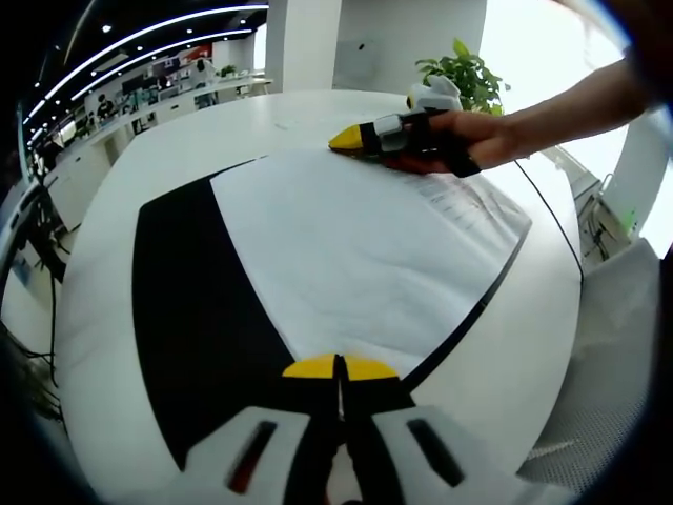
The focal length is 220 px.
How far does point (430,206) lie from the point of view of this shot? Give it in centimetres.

Around 22.1cm.

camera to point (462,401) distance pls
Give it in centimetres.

10.4cm.

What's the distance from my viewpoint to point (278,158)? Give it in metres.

Roughly 0.278m from the viewpoint.

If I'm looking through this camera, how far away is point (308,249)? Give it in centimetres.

About 17.4cm.

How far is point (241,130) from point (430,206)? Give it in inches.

15.7in or so.

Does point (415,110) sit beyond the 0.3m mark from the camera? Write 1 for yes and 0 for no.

0

